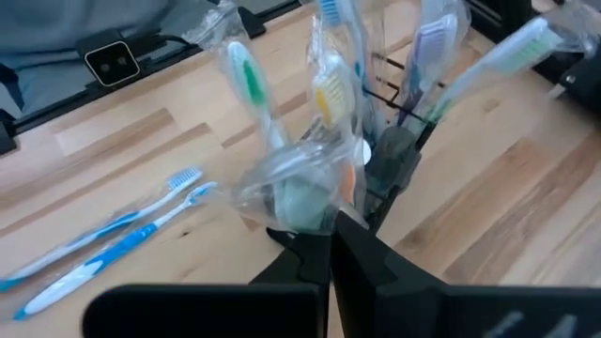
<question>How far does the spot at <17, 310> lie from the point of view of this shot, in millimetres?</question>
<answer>Roughly 241 millimetres</answer>
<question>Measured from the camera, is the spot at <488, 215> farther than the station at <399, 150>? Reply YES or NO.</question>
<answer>YES</answer>
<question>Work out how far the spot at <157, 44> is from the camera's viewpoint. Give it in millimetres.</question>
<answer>Roughly 350 millimetres</answer>
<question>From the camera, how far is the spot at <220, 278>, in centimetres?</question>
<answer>Roughly 26.0 centimetres</answer>
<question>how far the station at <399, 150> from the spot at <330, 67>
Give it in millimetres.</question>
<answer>Roughly 117 millimetres</answer>
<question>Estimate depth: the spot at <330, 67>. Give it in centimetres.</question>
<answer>Roughly 11.7 centimetres</answer>
